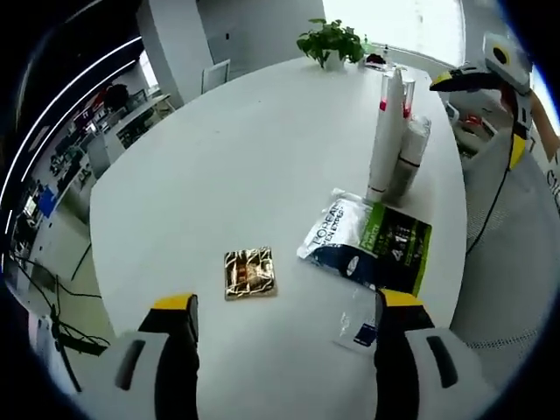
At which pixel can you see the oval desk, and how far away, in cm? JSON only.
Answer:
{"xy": [219, 167], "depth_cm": 34.6}

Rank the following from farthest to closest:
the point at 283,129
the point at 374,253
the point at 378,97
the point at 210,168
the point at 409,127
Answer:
the point at 378,97, the point at 283,129, the point at 210,168, the point at 374,253, the point at 409,127

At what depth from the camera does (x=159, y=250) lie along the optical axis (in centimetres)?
24.8

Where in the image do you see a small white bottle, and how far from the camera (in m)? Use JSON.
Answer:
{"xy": [409, 156], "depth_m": 0.165}

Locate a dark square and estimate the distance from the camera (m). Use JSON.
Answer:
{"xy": [365, 335], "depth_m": 0.146}

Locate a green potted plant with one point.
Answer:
(330, 42)

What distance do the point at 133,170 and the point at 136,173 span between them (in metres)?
0.050

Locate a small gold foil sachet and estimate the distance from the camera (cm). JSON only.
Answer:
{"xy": [249, 272], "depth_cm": 21.1}

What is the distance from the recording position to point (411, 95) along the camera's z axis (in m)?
0.150

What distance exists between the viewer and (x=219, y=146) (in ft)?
1.304

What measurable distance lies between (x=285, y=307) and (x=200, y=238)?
0.156 m

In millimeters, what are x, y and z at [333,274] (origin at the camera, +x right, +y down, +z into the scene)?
(56, 73, 194)

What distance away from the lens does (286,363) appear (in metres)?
0.141

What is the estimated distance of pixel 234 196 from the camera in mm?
290

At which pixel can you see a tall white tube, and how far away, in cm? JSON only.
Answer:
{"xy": [387, 138], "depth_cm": 15.3}

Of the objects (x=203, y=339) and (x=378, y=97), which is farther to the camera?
(x=378, y=97)

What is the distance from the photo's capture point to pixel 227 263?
22.2cm

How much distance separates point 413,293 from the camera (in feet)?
0.518

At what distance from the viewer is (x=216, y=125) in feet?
1.580

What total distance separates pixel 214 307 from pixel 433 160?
451 millimetres

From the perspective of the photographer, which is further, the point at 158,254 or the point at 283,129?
the point at 283,129

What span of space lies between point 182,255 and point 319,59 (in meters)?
1.074

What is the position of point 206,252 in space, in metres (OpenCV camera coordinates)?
(-0.108, 0.060, 0.236)
